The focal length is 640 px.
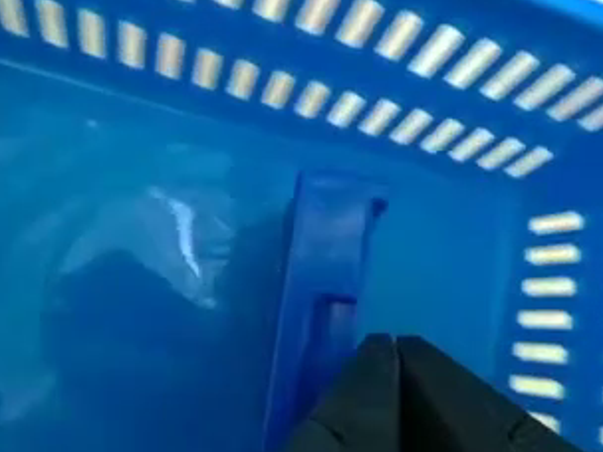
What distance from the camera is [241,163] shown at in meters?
0.14

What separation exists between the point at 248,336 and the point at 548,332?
0.217ft

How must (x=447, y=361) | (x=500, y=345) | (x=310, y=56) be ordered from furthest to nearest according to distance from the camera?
(x=500, y=345), (x=310, y=56), (x=447, y=361)

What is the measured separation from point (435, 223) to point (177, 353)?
0.07m

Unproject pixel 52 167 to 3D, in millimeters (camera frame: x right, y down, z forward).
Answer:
(-50, -12, 133)

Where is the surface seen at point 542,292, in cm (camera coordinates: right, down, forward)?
(5.6, 1.5, 14.6)

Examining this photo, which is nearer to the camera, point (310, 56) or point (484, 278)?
point (310, 56)

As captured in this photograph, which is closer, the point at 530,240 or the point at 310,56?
the point at 310,56

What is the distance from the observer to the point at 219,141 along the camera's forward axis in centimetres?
14.4

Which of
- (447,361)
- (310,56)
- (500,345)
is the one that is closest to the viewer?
(447,361)

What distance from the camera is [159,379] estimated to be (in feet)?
0.42

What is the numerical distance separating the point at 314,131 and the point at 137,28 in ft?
0.14

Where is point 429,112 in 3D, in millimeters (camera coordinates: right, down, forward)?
(27, -24, 133)

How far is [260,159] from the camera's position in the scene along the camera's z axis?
146 mm

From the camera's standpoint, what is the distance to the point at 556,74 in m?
0.12

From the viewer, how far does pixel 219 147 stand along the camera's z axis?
144 millimetres

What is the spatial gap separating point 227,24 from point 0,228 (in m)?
0.06

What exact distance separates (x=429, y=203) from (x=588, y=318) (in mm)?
45

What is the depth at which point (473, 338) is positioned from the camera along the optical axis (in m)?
0.15

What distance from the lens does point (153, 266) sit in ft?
0.44

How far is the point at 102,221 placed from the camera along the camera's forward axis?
13.3 cm

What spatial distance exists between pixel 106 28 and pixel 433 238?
0.280 feet

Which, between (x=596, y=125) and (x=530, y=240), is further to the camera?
(x=530, y=240)
